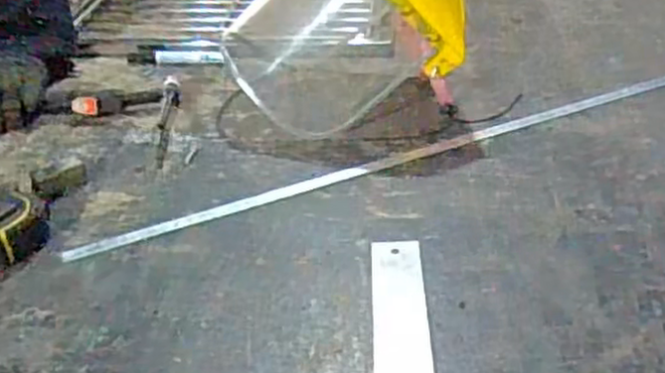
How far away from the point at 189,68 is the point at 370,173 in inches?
13.83

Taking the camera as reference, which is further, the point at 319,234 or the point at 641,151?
the point at 641,151

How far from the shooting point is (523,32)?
1.041 metres

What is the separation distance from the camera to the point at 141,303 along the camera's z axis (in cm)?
61.8

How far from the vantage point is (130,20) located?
116.2 centimetres

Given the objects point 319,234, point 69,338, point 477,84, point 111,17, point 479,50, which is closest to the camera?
point 69,338

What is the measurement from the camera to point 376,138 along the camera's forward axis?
0.819 m

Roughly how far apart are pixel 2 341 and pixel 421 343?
32.8cm

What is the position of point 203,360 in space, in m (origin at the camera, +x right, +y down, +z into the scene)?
(-0.098, 0.133, 0.566)

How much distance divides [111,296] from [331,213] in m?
0.210

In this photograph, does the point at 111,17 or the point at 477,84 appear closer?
the point at 477,84

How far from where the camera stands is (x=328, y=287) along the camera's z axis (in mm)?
623

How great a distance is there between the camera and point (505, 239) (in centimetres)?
66.3

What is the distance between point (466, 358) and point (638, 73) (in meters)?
0.545

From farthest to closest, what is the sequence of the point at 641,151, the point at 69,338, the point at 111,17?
the point at 111,17 → the point at 641,151 → the point at 69,338

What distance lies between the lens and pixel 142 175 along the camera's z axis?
78.2cm

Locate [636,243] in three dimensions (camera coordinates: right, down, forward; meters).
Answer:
(0.275, 0.052, 0.646)

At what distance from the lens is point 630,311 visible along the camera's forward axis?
0.582 meters

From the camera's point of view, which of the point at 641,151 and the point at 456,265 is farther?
the point at 641,151

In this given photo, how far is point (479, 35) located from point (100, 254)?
0.628 meters

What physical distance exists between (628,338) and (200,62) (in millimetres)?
661

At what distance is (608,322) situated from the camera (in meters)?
0.574

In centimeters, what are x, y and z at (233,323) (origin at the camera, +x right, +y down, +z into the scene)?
(-7.9, 11.0, 59.5)
